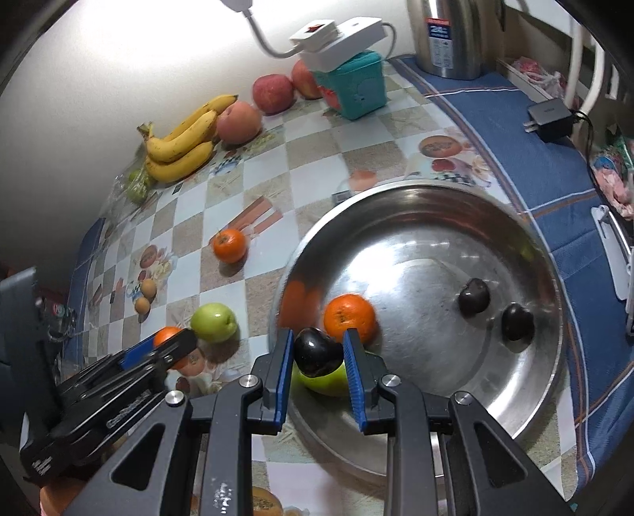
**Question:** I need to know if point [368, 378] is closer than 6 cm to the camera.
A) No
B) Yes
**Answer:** A

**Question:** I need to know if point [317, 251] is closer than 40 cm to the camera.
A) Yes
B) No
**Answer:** A

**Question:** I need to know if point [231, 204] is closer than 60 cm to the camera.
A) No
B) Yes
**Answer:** B

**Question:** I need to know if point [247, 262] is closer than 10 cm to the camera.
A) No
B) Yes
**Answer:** A

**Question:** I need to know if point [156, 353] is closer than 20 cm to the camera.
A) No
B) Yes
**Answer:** B

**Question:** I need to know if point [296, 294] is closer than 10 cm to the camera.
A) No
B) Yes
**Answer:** A

